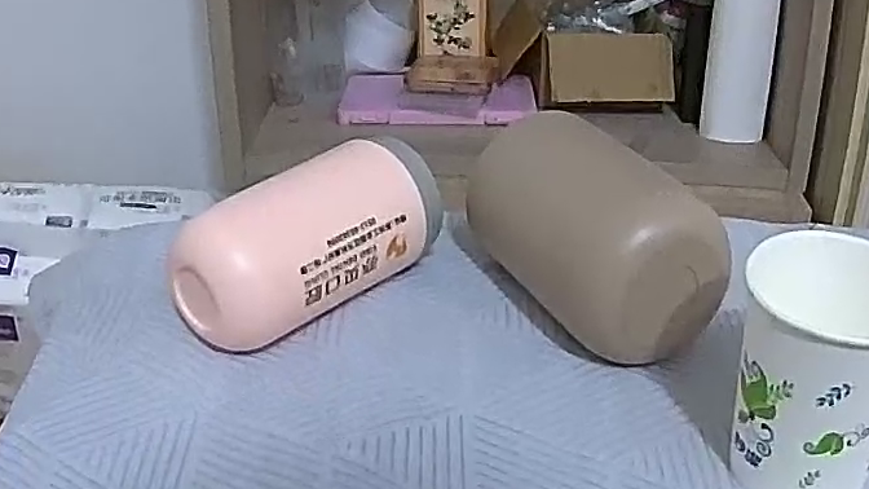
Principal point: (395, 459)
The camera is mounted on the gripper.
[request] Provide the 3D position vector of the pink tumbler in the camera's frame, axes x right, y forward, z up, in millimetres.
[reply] -17, 387, 69
